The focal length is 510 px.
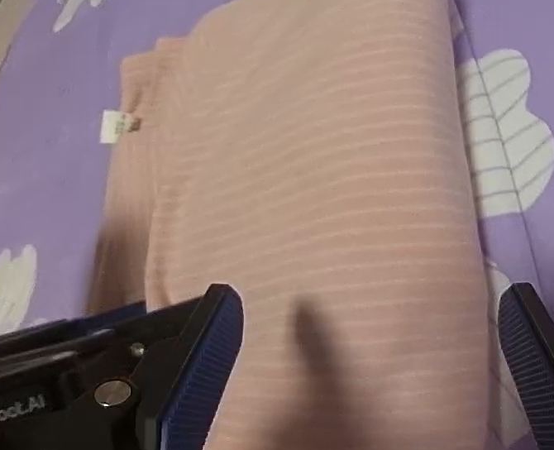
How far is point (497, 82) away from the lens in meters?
0.182

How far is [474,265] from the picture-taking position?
0.144 metres

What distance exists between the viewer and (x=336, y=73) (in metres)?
0.173

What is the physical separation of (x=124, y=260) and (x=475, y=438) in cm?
18.1

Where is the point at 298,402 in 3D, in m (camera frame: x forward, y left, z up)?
(0.150, -0.005, -0.054)

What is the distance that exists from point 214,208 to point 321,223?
53 mm

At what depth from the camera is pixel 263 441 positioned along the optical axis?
0.153m

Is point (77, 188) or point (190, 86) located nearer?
point (190, 86)

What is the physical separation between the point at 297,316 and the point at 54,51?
44.6 centimetres

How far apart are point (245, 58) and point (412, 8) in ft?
0.270

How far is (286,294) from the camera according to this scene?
6.36 inches

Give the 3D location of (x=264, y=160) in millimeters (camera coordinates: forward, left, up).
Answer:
(183, 5, 23)

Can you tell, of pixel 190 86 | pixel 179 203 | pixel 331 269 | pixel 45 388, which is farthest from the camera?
pixel 190 86

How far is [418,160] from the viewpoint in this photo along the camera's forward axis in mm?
150

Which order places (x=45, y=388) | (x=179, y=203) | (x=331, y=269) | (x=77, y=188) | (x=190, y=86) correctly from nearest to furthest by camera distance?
(x=45, y=388), (x=331, y=269), (x=179, y=203), (x=190, y=86), (x=77, y=188)

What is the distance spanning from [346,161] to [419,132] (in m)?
0.025

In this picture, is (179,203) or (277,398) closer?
(277,398)

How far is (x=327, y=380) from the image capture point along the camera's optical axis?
0.478ft

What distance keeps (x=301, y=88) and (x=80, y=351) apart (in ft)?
0.388

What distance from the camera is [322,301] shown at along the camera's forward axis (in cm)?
15.2

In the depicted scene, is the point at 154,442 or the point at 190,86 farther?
the point at 190,86

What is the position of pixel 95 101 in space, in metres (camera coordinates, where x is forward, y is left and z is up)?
(0.374, 0.144, 0.091)

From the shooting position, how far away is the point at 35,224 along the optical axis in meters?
0.368
